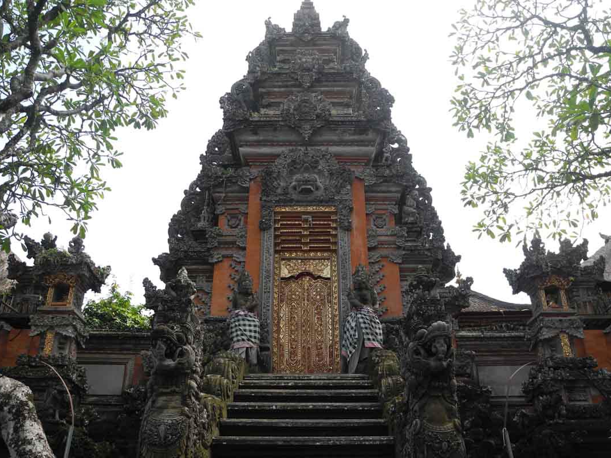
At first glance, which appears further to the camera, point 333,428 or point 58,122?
point 58,122

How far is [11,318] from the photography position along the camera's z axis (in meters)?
11.1

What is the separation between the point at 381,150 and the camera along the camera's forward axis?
14.8 metres

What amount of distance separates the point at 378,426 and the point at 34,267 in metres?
6.75

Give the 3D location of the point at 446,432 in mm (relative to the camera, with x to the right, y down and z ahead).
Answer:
(1365, 1964, 5856)

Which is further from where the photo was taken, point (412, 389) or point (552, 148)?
point (552, 148)

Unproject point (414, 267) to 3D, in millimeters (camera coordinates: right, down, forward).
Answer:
(2329, 810, 12920)

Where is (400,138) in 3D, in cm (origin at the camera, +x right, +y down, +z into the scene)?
(232, -221, 1483)

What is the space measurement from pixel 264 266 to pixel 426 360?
6558 mm

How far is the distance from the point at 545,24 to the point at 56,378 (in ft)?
28.6

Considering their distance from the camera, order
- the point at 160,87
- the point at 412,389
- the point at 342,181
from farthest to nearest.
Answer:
the point at 342,181
the point at 160,87
the point at 412,389

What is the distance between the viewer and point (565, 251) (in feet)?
36.3

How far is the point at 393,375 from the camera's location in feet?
27.1

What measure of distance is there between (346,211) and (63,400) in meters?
6.75

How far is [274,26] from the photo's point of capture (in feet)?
60.9

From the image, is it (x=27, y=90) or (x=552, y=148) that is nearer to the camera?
(x=27, y=90)

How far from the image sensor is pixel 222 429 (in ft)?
24.0

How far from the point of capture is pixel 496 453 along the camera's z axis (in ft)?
26.8

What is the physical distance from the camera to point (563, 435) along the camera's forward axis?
26.8 ft

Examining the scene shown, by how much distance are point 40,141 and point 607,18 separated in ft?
28.8

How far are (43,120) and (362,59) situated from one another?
11026 millimetres

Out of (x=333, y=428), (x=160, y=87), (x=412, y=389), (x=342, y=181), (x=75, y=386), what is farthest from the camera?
(x=342, y=181)

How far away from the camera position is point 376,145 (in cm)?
1416
